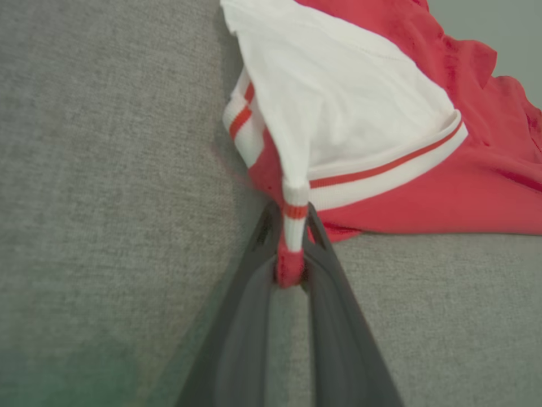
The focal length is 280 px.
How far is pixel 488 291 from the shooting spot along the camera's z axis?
15.6cm

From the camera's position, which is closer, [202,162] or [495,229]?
[202,162]

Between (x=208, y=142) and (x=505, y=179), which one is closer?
(x=208, y=142)

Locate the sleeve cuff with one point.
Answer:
[293, 226]

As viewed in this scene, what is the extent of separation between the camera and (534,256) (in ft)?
0.66

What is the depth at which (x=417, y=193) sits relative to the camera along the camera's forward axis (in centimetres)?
14.4

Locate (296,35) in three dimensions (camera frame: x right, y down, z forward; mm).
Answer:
(13, -82, 131)

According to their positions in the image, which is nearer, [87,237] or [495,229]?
[87,237]

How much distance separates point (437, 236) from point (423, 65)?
0.13 m

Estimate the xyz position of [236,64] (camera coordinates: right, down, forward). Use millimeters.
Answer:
(-16, -64, 125)

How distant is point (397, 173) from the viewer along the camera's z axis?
0.421 feet

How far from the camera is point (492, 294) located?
0.16 meters

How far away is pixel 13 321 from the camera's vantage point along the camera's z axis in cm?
6.5

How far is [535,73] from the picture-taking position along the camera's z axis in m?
0.77

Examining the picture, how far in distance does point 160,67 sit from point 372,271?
120 millimetres

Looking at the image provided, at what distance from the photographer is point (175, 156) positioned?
0.10 m

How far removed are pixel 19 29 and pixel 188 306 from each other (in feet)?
0.35

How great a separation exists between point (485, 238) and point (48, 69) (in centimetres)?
23.7
